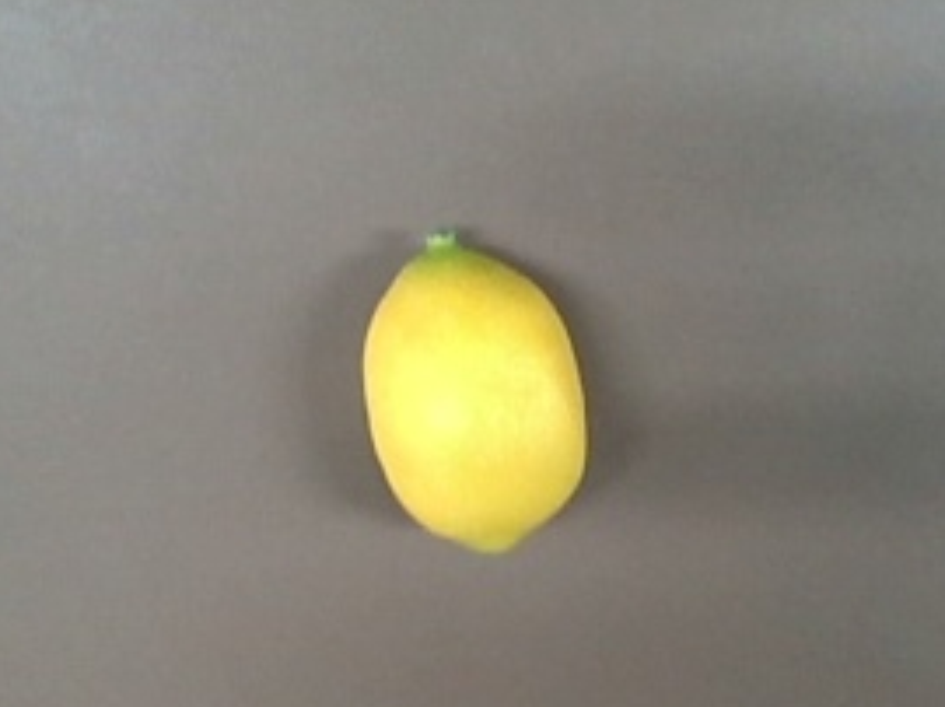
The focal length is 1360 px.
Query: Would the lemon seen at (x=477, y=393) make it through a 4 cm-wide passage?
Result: No.
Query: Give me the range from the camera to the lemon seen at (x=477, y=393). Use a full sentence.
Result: Seen from the camera, the lemon seen at (x=477, y=393) lies at a depth of 37.2 cm.
